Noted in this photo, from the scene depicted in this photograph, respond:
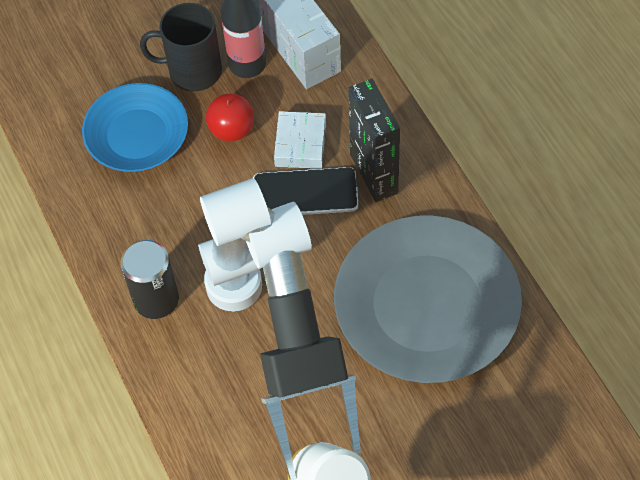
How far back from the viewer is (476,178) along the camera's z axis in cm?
292.2

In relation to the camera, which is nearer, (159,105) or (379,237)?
(379,237)

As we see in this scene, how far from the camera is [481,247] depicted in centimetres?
201.7

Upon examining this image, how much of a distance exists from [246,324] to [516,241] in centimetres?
100.1

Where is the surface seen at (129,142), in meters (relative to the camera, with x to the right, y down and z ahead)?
(-0.291, -0.149, 2.141)

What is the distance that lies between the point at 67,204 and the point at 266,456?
0.504m

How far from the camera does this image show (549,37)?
10.146ft

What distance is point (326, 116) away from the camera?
2.158 metres

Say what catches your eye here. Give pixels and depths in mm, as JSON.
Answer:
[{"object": "can", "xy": [150, 279], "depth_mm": 1894}, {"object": "box", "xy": [300, 140], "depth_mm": 2106}]

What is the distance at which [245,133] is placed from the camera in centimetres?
211.0

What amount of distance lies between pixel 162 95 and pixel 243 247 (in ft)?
1.570

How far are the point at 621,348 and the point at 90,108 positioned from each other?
1.175 m

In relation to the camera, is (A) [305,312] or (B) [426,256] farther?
(B) [426,256]

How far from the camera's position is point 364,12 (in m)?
3.143

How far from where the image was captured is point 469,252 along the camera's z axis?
2.021m

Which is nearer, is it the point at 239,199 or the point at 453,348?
the point at 239,199

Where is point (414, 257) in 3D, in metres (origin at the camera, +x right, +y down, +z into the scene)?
(0.137, 0.025, 2.028)

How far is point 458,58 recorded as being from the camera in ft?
10.082
